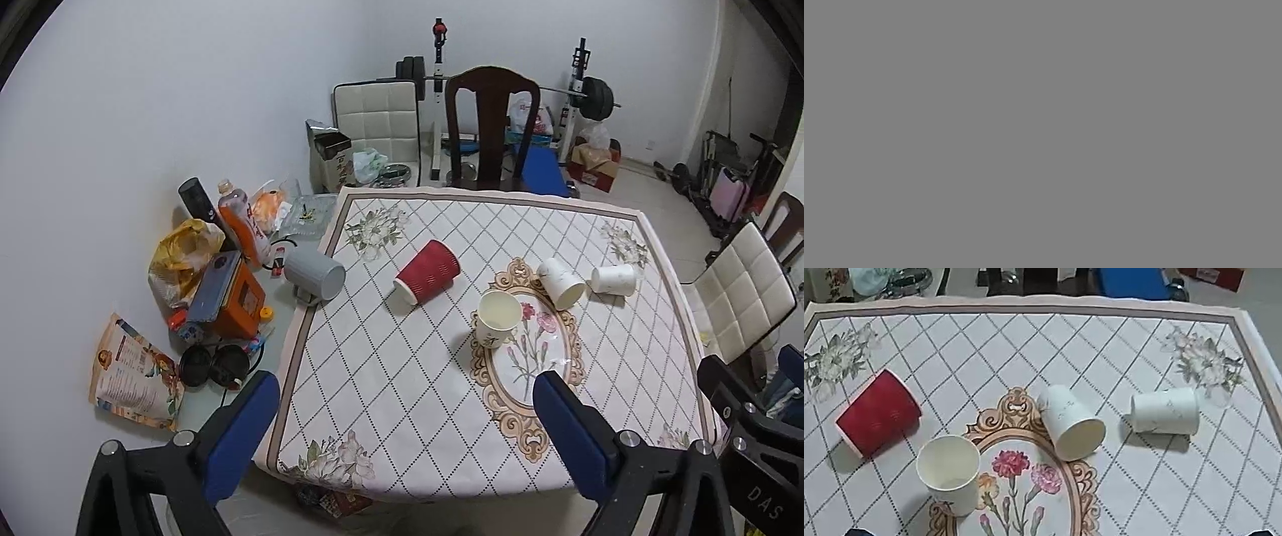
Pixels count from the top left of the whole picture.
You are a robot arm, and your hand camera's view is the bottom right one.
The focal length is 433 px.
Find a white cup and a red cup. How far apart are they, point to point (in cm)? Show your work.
White cup: pixel (1072, 422), depth: about 55.0 cm
Red cup: pixel (878, 413), depth: about 54.8 cm
Offset across the image: about 26.1 cm
Depth offset = 55.0 - 54.8 = 0.2 cm
Straight-line distance = sqrt(offset across the image^2 + depth offset^2) = sqrt(26.1^2 + 0.2^2) = 26.1 cm
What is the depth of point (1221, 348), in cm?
76.9
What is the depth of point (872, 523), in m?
0.51
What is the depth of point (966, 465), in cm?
49.3
